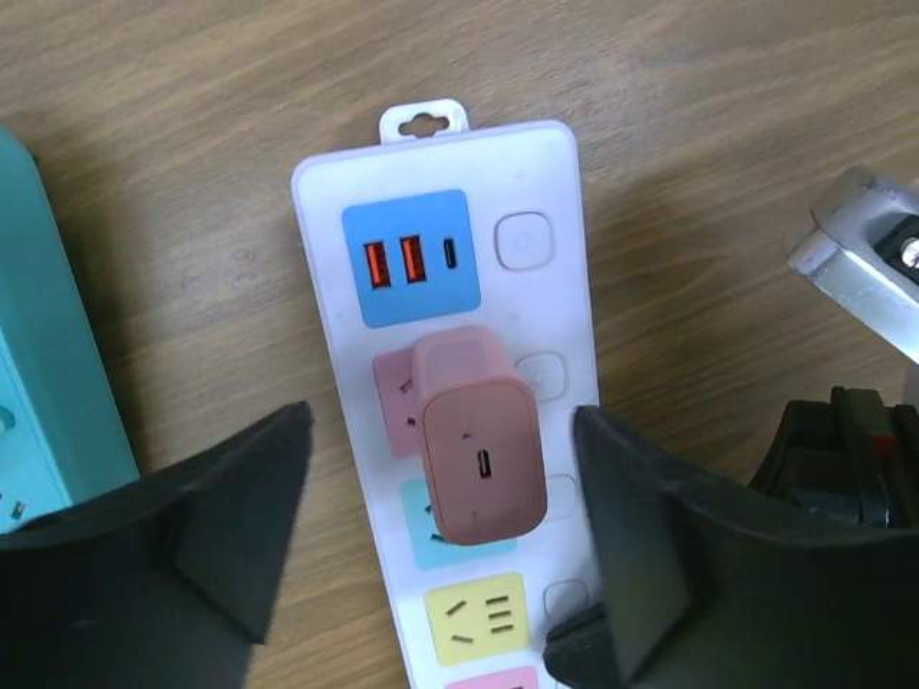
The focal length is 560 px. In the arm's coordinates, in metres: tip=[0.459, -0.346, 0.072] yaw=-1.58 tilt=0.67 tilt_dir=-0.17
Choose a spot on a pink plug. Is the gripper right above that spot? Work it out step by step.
Pink plug: pixel (480, 444)
Spot straight below the gripper: (441, 413)
Gap right in the image ≈ 0.006 m
Gap up in the image ≈ 0.002 m
Image right, in the arm's axes = (cos(yaw), sin(yaw)) = (cos(-1.58), sin(-1.58)) = (-0.009, -1.000)
Image up, in the arm's axes = (-sin(yaw), cos(yaw)) = (1.000, -0.009)
Move = gap right × image right + gap up × image up = 0.006 × (-0.009, -1.000) + 0.002 × (1.000, -0.009) = (0.002, -0.006) m
Goal = tip + move = (0.459, -0.346) + (0.002, -0.006) = (0.461, -0.352) m
Length of the move = √(0.002² + (-0.006)²) = 0.006 m
Lined up (within 0.02 m)? 0.006 < 0.02, so yes
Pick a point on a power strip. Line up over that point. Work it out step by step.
Power strip: pixel (448, 230)
Spot straight below the gripper: (441, 413)
Gap right in the image ≈ 0.005 m
Gap up in the image ≈ 0.047 m
Image right, in the arm's axes = (cos(yaw), sin(yaw)) = (cos(-1.58), sin(-1.58)) = (-0.009, -1.000)
Image up, in the arm's axes = (-sin(yaw), cos(yaw)) = (1.000, -0.009)
Move = gap right × image right + gap up × image up = 0.005 × (-0.009, -1.000) + 0.047 × (1.000, -0.009) = (0.047, -0.005) m
Goal = tip + move = (0.459, -0.346) + (0.047, -0.005) = (0.506, -0.351) m
Length of the move = √(0.047² + (-0.005)²) = 0.047 m
Already lined up (within 0.02 m)? 0.047 ≥ 0.02, so no
